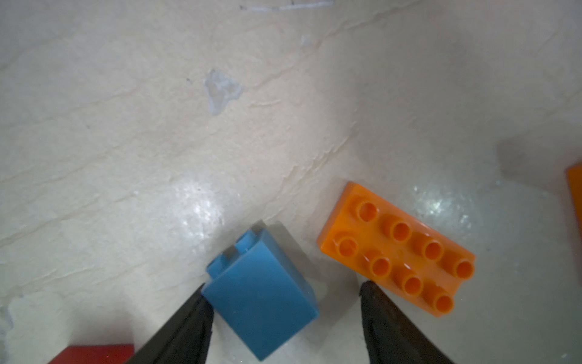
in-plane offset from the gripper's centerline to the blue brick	left by 12 mm, up by 15 mm
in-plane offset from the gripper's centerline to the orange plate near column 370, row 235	right by 35 mm, up by 28 mm
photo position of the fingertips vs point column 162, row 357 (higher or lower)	higher
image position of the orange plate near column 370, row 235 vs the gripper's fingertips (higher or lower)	higher
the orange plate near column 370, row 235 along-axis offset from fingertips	7 mm
